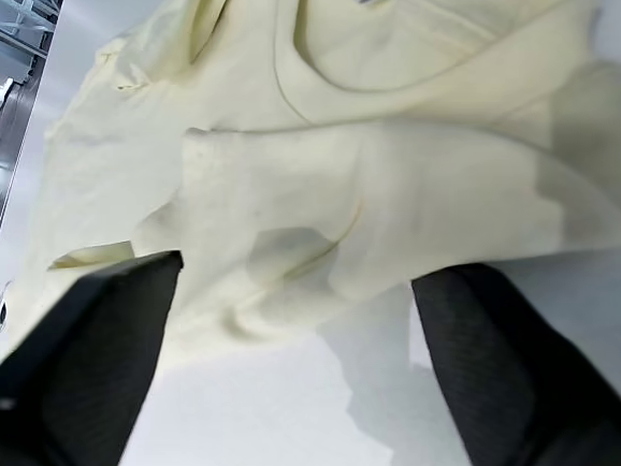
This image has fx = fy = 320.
Prompt: Which is nearer in depth, the point at x=461, y=37 or the point at x=256, y=306?
Response: the point at x=461, y=37

Prompt: What's the distance from my viewpoint to the point at x=424, y=448 (cm)?
Response: 8.9 cm

Prompt: how far apart the point at x=562, y=40 and the point at x=312, y=459
(Unit: cm)
Response: 14.6 cm

Prompt: The point at x=312, y=459 is how far from the camera (cm)?
Response: 11.0 cm

